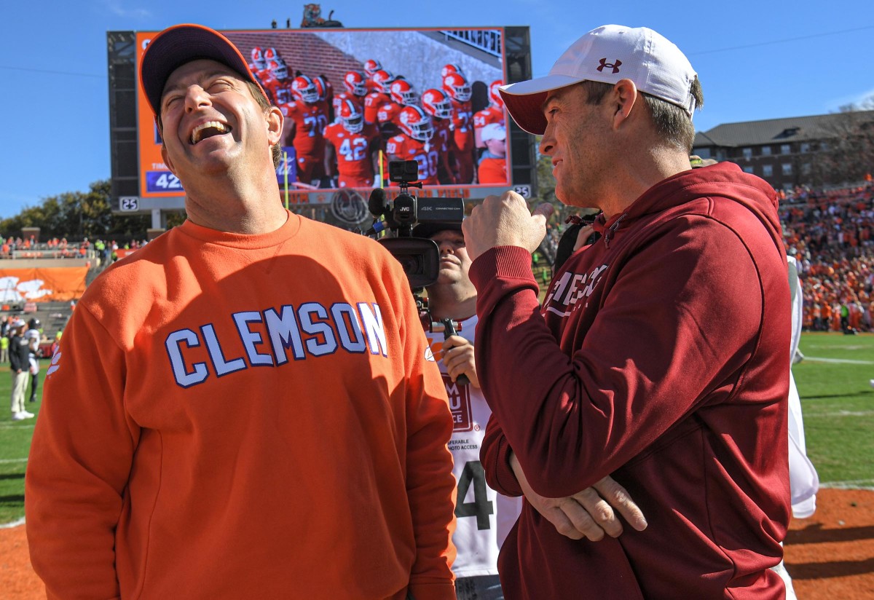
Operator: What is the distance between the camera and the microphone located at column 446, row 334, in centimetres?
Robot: Depth: 205.7 centimetres.
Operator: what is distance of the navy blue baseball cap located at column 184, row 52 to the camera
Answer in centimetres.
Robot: Somewhere near 161.0 centimetres.
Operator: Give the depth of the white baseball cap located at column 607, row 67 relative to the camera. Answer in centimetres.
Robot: Estimated at 142.6 centimetres.
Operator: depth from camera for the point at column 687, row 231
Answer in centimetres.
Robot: About 127.7 centimetres from the camera.
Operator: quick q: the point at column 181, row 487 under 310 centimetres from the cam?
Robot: Yes
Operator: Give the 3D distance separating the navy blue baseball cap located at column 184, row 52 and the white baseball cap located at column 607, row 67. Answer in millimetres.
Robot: That's roughly 649 millimetres.
